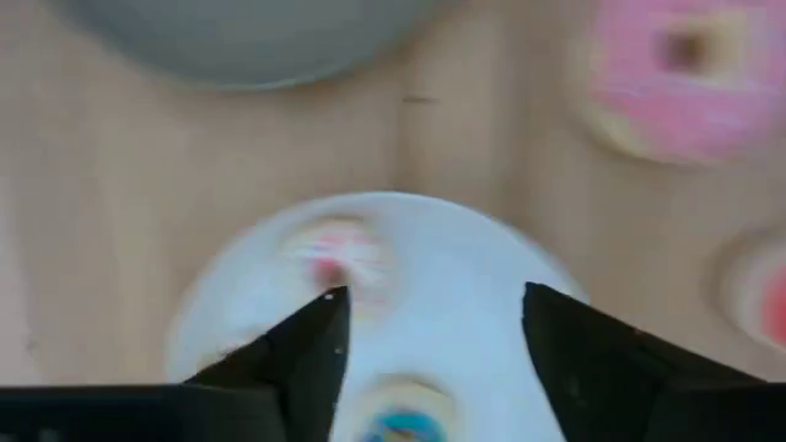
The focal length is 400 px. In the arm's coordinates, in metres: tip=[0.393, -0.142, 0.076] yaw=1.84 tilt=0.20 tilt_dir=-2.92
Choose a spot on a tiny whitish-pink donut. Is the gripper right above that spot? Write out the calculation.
Tiny whitish-pink donut: pixel (334, 258)
Spot straight below the gripper: (417, 243)
Offset right in the picture ≈ -0.037 m
Offset up in the picture ≈ -0.005 m
Picture right, in the arm's axes = (cos(yaw), sin(yaw)) = (cos(1.84), sin(1.84)) = (-0.266, 0.964)
Picture up, in the arm's axes = (-sin(yaw), cos(yaw)) = (-0.964, -0.266)
Move = offset right * picture right + offset up * picture up = -0.037 * (-0.266, 0.964) + (-0.005) * (-0.964, -0.266) = (0.015, -0.034) m
Goal = tip + move = (0.393, -0.142) + (0.015, -0.034) = (0.408, -0.176) m
Length of the move = sqrt(0.015^2 + (-0.034)^2) = 0.037 m
Lined up (within 0.02 m)? 0.037 >= 0.02, so no
